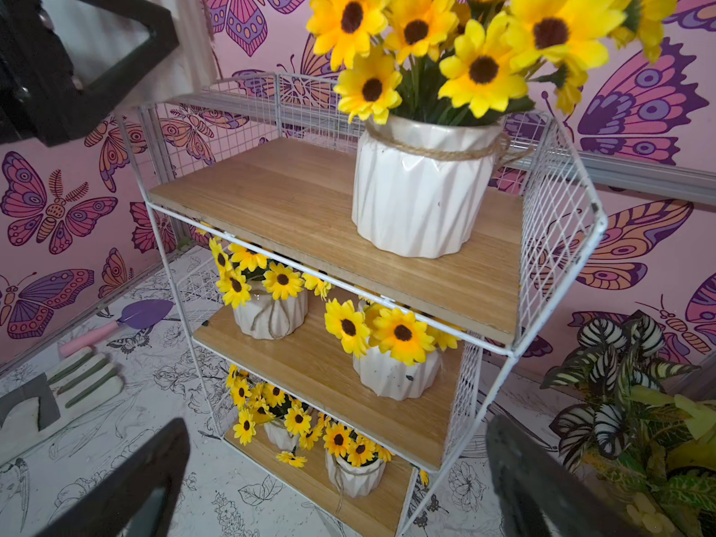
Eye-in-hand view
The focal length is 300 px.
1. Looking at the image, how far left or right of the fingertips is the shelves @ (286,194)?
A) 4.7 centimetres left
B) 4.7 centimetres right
A
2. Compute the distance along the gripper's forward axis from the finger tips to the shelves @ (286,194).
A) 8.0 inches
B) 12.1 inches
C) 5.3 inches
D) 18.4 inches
A
